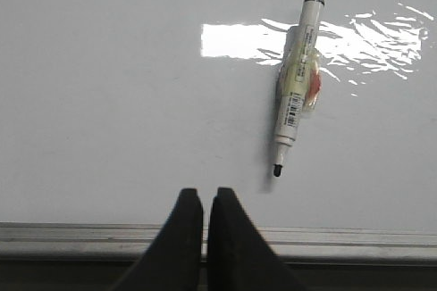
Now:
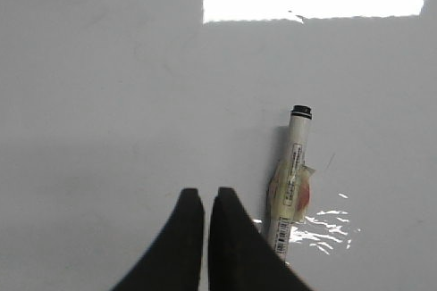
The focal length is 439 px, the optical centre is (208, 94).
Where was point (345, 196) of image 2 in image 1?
[356, 92]
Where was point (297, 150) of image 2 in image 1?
[309, 31]
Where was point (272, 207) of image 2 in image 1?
[283, 87]
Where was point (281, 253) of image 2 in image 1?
[292, 126]
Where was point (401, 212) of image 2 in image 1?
[414, 111]
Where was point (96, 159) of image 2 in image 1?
[103, 38]
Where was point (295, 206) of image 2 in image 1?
[307, 85]
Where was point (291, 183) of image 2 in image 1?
[303, 61]
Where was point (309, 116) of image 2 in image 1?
[322, 1]
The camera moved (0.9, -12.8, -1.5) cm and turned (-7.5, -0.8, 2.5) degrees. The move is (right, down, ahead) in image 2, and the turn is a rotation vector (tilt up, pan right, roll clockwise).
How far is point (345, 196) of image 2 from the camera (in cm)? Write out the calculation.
In image 1: (356, 92)
Lens distortion: small
Corrected for the turn = (356, 92) rotated by (7.5, 0.8, -2.5) degrees = (363, 27)
Parallax in y = 27 - 196 = -169 px
Pixels from centre = 27 - 94 = -67 px
Depth = (focal length · move down - pixels from centre · move ahead) / parallax = (439 · (-12.8) - (-67) · (-1.5)) / (-169) = (-5619.2 - 100.5) / (-169) = -5719.7 / (-169) = 33.8 cm
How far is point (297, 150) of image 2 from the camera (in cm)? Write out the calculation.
In image 1: (309, 31)
Lens distortion: small
Corrected for the turn = (309, 31) rotated by (7.5, 0.8, -2.5) degrees = (314, -34)
Parallax in y = -34 - 150 = -184 px
Pixels from centre = -34 - 94 = -128 px
Depth = (focal length · move down - pixels from centre · move ahead) / parallax = (439 · (-12.8) - (-128) · (-1.5)) / (-184) = (-5619.2 - 192) / (-184) = -5811.2 / (-184) = 31.6 cm
